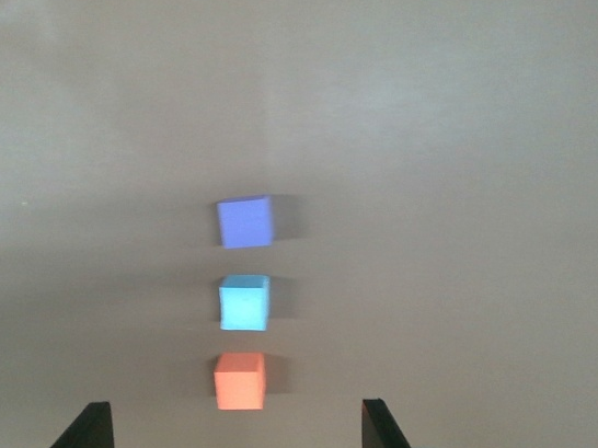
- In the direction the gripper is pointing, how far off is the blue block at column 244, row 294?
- Something like 40.5 cm.
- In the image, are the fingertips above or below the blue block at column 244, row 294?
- In the image, the fingertips are below the blue block at column 244, row 294.
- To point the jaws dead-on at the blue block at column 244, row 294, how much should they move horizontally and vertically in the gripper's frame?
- Move the gripper 1.3 cm to the left and 4.3 cm down.
